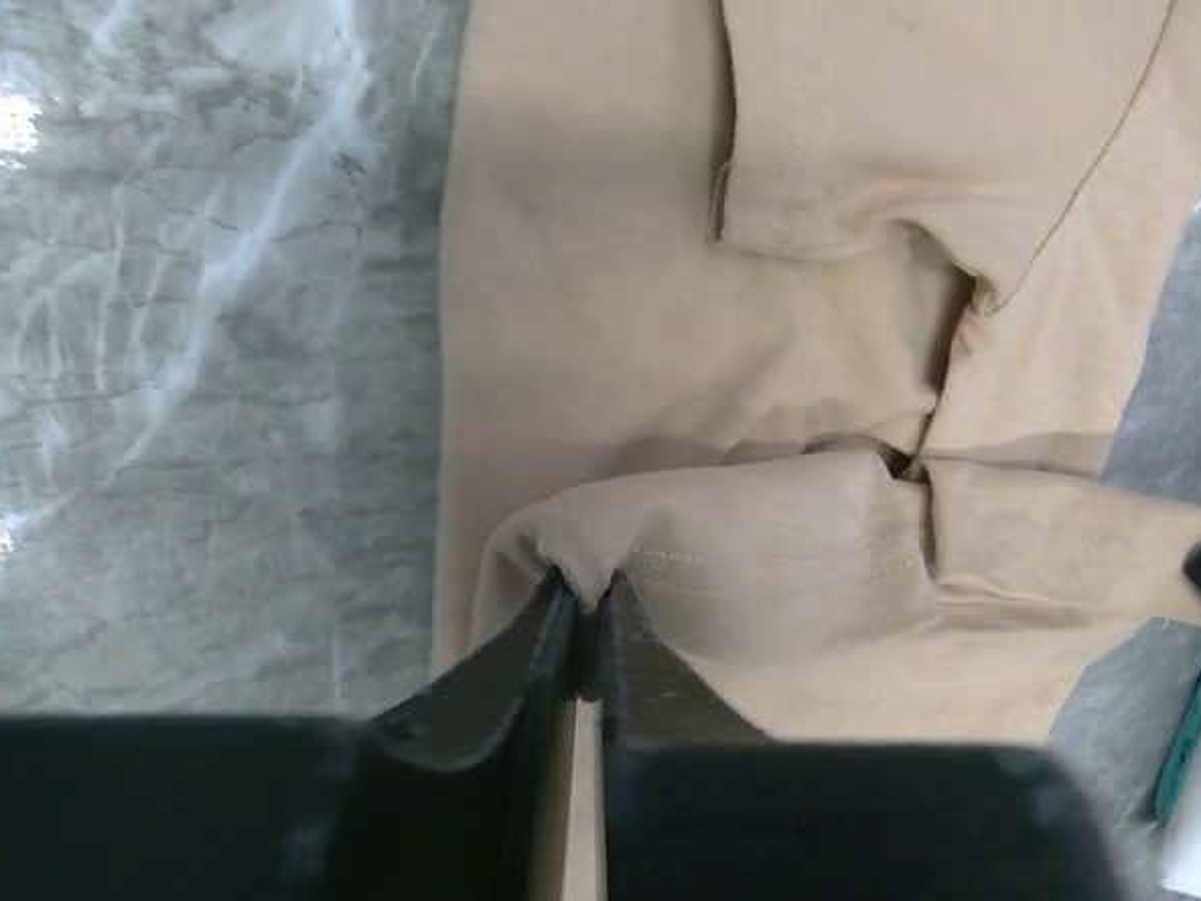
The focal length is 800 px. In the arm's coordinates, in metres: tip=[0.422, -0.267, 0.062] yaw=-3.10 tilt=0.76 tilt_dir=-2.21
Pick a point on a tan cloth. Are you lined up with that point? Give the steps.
Tan cloth: at (778, 252)
Where the gripper would land if lowered straight down: (512, 523)
Offset right in the image: about 0.064 m
Offset up in the image: about 0.058 m
Image right, in the arm's axes = (cos(yaw), sin(yaw)) = (cos(-3.10), sin(-3.10)) = (-0.999, -0.042)
Image up, in the arm's axes = (-sin(yaw), cos(yaw)) = (0.042, -0.999)
Move = offset right * image right + offset up * image up = 0.064 * (-0.999, -0.042) + 0.058 * (0.042, -0.999) = (-0.062, -0.061) m
Goal = tip + move = (0.422, -0.267) + (-0.062, -0.061) = (0.360, -0.328) m
Distance to move = sqrt((-0.062)^2 + (-0.061)^2) = 0.087 m
Lined up (within 0.02 m)? 0.087 >= 0.02, so no
